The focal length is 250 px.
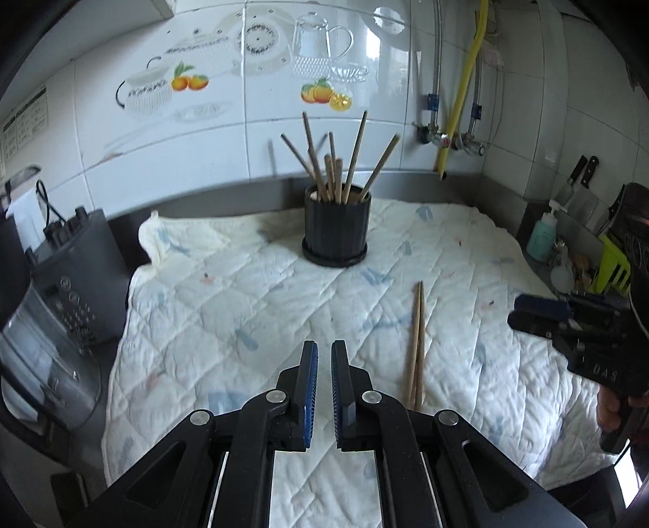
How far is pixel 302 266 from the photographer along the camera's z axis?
40.7 cm

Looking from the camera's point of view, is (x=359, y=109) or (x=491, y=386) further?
(x=359, y=109)

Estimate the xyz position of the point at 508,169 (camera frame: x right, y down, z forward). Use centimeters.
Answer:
(51.9, -31.9, 51.0)

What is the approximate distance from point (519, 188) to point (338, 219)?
1.841 feet

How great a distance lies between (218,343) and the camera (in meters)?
0.28

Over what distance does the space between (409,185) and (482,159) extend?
1.061 feet

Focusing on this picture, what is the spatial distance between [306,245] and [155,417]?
1.138ft

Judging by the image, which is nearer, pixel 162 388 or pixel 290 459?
pixel 290 459

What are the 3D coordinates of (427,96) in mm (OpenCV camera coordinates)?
(233, -420, 414)

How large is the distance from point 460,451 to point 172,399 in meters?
0.28

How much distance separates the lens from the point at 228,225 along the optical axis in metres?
0.43

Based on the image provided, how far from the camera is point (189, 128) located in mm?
321

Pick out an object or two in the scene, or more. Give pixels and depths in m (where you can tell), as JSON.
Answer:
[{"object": "yellow hose", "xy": [463, 94], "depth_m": 0.376}, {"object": "grey kitchen appliance", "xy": [68, 284]}, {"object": "white quilted cloth", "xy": [243, 293], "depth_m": 0.352}, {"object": "teal soap bottle", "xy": [542, 235]}, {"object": "knife rack", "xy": [584, 195]}, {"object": "black ribbed holder", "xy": [336, 227], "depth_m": 0.366}]

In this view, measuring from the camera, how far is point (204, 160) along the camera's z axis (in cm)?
36.9

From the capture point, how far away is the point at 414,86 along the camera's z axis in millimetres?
392

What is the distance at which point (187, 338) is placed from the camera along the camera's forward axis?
283 millimetres

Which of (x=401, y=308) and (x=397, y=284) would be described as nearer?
(x=401, y=308)

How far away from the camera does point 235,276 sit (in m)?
0.38
